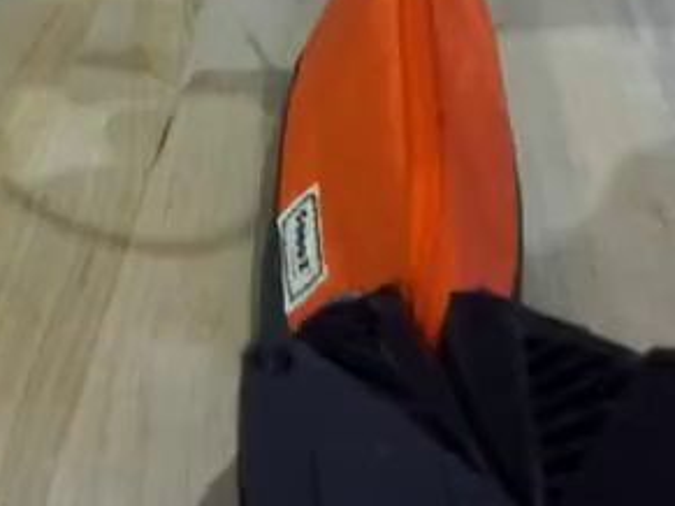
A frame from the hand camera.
The range from the camera to the surface at (15, 442) is 0.231 m.
The surface at (82, 237) and the surface at (588, 103) differ in depth, and the closer of them is the surface at (82, 237).
Comparing the surface at (40, 495) with the surface at (196, 307), the nearer to the camera is the surface at (40, 495).
Checking the surface at (209, 191) against the surface at (168, 381), the one with less depth is the surface at (168, 381).
Taking depth into account, the surface at (588, 103) and the surface at (168, 381) are 0.259 m apart.
Between the surface at (40, 495) and the surface at (15, 442), the distance is 0.018 m.
